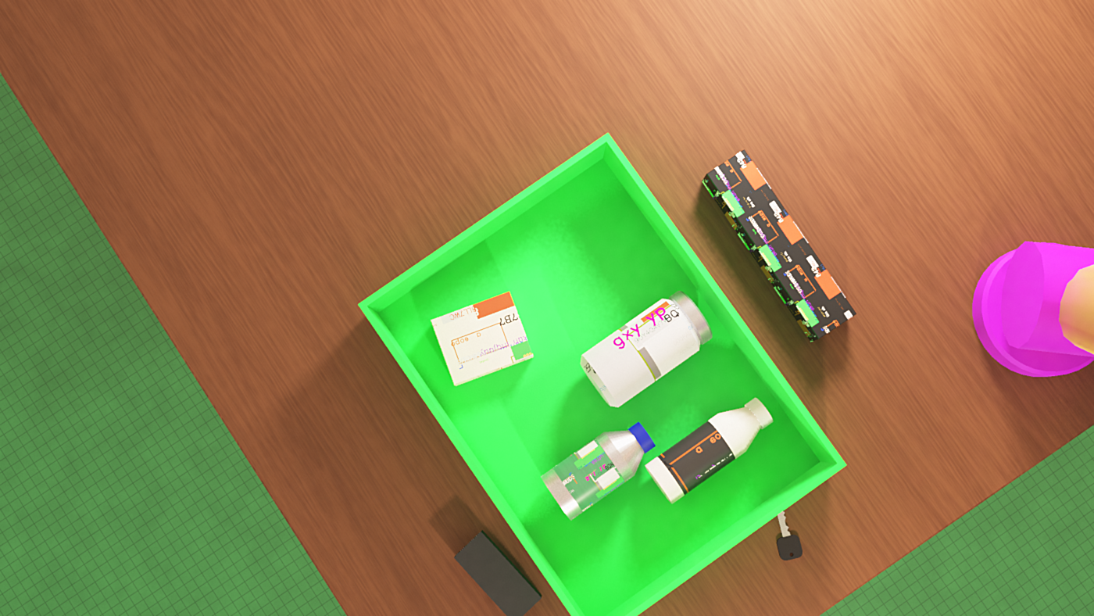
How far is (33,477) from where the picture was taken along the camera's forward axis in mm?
2123

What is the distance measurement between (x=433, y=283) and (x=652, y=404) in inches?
10.22

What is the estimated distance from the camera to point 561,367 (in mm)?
1235

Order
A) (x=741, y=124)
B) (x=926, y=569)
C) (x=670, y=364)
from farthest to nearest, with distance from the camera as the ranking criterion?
(x=926, y=569) > (x=741, y=124) > (x=670, y=364)

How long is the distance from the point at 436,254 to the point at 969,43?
0.614 m

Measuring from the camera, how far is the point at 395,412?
4.044ft

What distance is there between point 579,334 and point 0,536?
1382 mm

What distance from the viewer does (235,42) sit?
127.3 centimetres

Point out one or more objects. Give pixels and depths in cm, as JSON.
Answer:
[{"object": "box", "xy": [778, 246], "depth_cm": 121.3}, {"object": "bottle", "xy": [707, 449], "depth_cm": 118.0}]

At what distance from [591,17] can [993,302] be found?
1.681ft

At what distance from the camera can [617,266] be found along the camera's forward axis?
1.246 m

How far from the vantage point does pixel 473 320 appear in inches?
47.76

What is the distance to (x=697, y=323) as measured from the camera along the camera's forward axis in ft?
3.870

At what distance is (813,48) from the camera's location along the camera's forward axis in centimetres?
127.4

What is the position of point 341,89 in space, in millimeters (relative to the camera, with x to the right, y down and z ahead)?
(-218, -232, 1268)

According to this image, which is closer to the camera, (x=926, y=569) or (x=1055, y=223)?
(x=1055, y=223)

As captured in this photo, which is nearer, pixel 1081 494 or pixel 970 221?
pixel 970 221

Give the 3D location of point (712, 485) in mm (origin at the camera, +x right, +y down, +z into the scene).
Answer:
(169, 182, 1222)
